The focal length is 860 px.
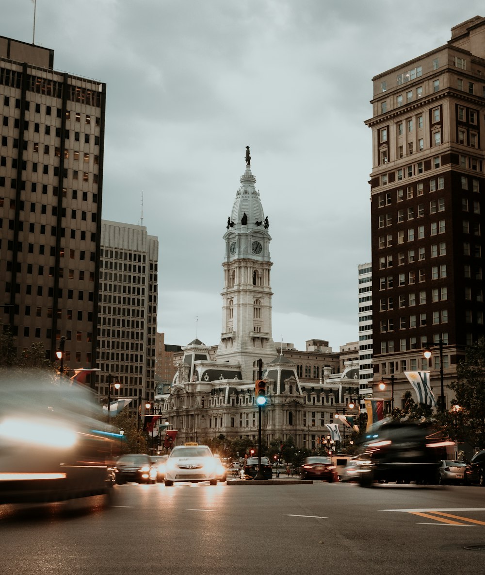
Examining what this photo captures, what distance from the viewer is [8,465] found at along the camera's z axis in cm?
1327

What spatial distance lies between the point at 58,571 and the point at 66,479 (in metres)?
6.71

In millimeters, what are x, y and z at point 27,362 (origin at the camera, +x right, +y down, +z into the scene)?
(-15175, 5252, 60344)

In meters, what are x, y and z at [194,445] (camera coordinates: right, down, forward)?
(-2.01, 6.56, 35.66)

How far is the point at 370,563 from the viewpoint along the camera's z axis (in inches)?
342

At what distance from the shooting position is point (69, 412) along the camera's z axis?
15992mm

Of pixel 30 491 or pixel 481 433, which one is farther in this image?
pixel 481 433

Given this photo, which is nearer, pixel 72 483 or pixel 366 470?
pixel 72 483

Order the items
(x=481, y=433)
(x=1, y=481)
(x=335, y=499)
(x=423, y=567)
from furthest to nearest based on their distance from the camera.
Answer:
(x=481, y=433), (x=335, y=499), (x=1, y=481), (x=423, y=567)

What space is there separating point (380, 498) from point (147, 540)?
10.4 meters

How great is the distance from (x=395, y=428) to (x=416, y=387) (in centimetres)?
3050

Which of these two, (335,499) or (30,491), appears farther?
(335,499)

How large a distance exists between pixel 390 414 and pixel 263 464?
2141 centimetres

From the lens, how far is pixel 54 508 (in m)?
16.3

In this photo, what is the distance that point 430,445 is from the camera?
26.8 m

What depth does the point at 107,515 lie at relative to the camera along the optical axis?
14.9 metres

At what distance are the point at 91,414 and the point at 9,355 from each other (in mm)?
41374

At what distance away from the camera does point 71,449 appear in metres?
15.0

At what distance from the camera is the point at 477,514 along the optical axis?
15.0m

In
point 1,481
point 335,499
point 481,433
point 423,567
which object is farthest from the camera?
point 481,433

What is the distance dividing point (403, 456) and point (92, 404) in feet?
36.2

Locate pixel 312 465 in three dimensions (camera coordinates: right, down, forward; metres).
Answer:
(3.82, 9.79, 47.00)

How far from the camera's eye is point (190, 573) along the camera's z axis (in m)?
8.09
